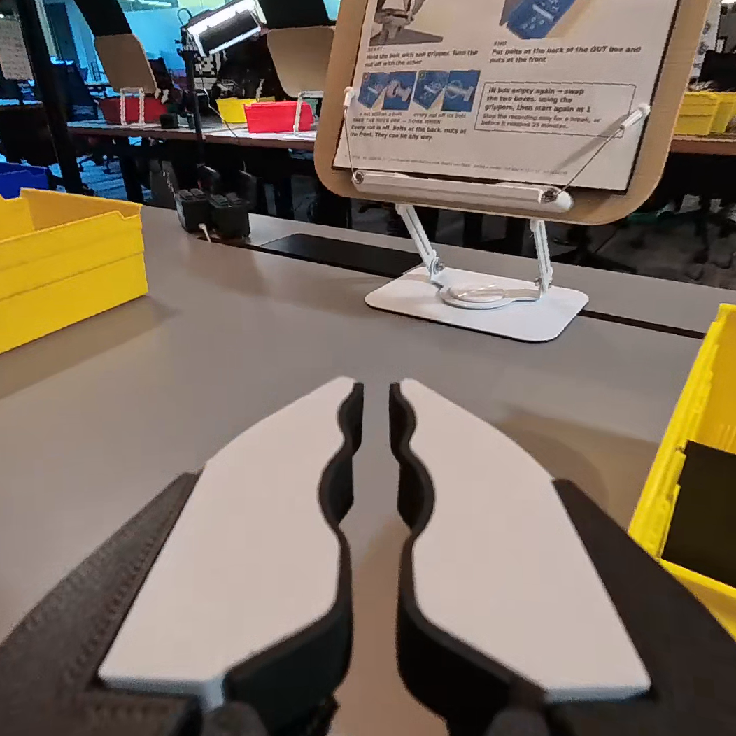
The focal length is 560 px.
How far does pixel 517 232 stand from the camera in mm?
2292

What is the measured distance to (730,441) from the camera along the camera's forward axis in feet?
1.202

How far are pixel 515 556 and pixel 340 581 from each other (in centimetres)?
2.6

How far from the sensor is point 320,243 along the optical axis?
35.03 inches

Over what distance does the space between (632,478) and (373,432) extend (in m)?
0.183

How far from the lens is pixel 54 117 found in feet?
5.594

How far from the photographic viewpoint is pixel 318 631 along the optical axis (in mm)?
68

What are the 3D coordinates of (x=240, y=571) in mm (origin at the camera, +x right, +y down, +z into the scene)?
(-17, 29, 76)

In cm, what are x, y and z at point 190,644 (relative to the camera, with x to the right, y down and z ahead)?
(-2.1, 3.4, 6.6)

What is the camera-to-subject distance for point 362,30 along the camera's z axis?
1.947 ft

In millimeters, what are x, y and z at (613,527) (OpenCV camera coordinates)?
(38, 25, 85)

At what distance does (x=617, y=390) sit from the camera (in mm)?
471

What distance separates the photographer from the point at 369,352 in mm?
544

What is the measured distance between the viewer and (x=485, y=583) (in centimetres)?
7.4
